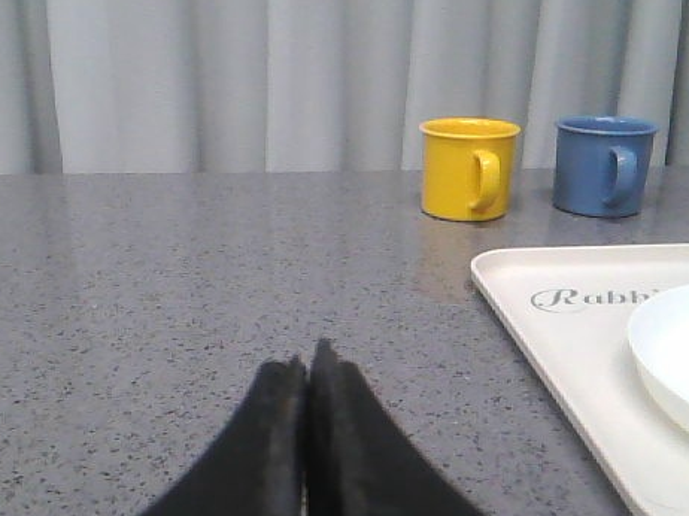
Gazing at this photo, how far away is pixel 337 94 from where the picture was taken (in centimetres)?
69.2

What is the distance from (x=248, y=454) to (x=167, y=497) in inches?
0.49

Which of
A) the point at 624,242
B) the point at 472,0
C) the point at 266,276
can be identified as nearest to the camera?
the point at 266,276

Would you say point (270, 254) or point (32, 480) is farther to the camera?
point (270, 254)

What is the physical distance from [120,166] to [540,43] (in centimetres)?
41.7

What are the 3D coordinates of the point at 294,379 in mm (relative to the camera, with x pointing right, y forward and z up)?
(-8, 113, -19)

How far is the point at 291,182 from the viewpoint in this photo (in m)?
0.683

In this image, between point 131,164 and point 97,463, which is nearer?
point 97,463

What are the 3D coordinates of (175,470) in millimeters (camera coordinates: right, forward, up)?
(-62, 268, -78)

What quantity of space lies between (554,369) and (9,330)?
0.895 feet

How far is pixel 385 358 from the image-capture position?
1.156ft

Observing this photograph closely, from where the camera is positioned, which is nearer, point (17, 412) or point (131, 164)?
point (17, 412)

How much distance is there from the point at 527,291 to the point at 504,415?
134mm

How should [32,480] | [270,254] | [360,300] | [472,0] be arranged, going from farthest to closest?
1. [472,0]
2. [270,254]
3. [360,300]
4. [32,480]

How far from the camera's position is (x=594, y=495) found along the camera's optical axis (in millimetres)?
261

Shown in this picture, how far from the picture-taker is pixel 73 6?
0.637 meters

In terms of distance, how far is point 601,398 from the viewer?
31.7cm

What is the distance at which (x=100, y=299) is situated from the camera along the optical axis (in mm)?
416

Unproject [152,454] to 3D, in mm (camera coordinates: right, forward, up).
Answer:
(-73, 278, -75)

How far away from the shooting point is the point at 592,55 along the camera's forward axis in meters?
0.712

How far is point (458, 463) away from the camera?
0.275 metres

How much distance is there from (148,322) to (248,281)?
7.6cm

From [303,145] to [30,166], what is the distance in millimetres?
263
